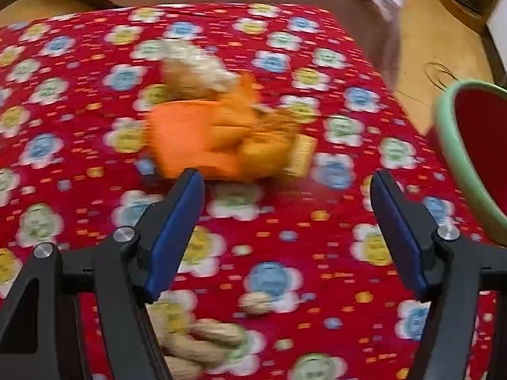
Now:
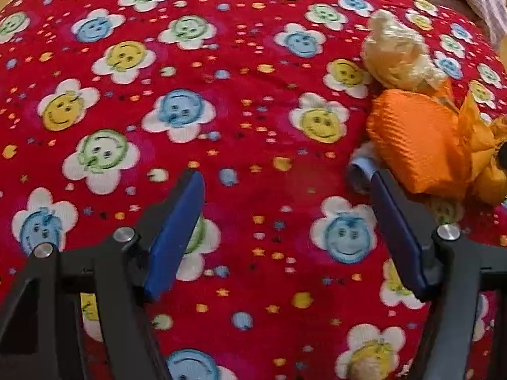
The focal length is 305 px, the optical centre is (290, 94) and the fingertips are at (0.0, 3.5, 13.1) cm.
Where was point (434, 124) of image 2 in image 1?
[191, 121]
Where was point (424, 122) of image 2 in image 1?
[180, 122]
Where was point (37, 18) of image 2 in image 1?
out of view
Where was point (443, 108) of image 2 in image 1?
[209, 105]
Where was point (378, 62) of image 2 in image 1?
[170, 81]
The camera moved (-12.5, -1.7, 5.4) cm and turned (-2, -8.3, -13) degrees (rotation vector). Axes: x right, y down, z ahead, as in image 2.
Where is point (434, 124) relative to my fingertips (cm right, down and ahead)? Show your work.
Match in image 1: (191, 121)
Lens distortion: too large to triangulate
Depth ≈ 16.4 cm
Right of the camera ≈ 8.4 cm
Down from the camera ≈ 1.7 cm
Offset = (right, down, depth) − fingertips = (8.4, 1.7, 16.4) − (0.0, 3.5, 13.1) = (8.4, -1.8, 3.3) cm
Would closing now pinch that exact spot? no
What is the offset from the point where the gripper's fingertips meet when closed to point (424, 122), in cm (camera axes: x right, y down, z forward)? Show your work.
Match in image 1: (180, 122)
Lens distortion: too large to triangulate
Depth ≈ 16.0 cm
Right of the camera ≈ 7.5 cm
Down from the camera ≈ 1.6 cm
Offset = (right, down, depth) − fingertips = (7.5, 1.6, 16.0) − (0.0, 3.5, 13.1) = (7.5, -1.9, 2.9) cm
Would closing now pinch that exact spot? no
